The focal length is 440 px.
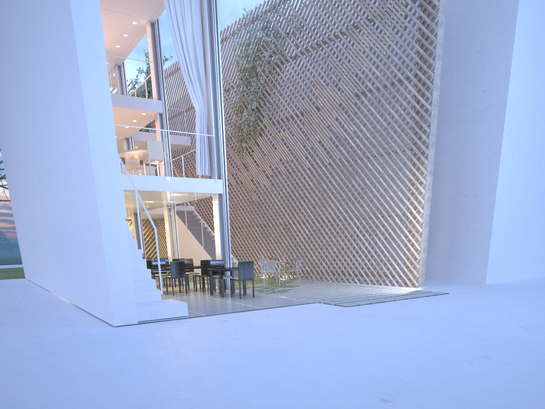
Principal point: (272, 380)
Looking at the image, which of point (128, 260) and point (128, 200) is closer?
point (128, 260)

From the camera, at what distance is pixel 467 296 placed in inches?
188

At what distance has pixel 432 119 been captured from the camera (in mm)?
5217

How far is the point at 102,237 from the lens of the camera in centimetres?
330

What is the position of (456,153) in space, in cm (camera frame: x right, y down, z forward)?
(251, -310, 598)

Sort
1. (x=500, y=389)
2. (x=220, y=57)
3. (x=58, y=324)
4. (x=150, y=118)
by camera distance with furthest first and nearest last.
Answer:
1. (x=150, y=118)
2. (x=220, y=57)
3. (x=58, y=324)
4. (x=500, y=389)

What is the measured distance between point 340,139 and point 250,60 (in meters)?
2.53

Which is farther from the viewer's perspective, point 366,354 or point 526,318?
point 526,318

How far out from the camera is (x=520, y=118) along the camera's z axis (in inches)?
218

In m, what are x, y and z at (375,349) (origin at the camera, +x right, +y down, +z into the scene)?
(0.61, -0.18, 2.58)

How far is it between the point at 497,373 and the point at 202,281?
432 cm

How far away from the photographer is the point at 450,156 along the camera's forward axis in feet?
19.9

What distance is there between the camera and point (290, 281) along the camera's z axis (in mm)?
6877

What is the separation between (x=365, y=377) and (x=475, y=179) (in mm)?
5130

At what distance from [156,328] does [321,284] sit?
3.59 metres

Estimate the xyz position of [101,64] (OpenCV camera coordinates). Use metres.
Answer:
(-1.18, -2.19, 3.03)

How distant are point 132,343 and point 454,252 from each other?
5134 millimetres

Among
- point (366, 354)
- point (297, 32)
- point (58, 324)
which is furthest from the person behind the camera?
point (297, 32)

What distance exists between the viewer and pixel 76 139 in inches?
134

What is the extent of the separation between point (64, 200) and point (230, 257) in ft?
7.32

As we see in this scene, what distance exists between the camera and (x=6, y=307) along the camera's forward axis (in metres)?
4.93

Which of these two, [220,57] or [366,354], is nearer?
[366,354]

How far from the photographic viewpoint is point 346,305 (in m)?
4.25
